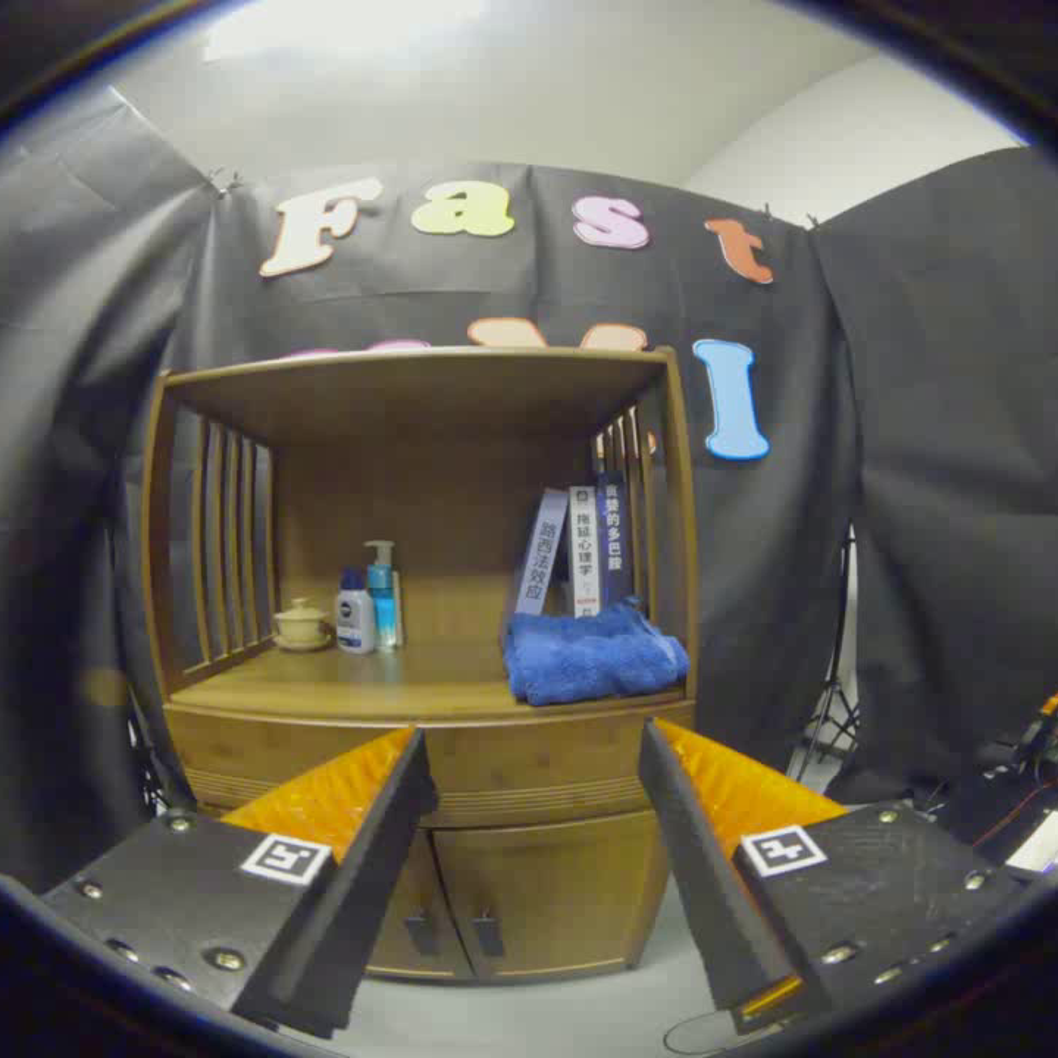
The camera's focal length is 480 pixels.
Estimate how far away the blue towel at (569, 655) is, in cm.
46.1
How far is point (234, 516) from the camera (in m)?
0.584
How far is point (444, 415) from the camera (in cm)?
63.5
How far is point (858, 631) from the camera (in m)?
1.014
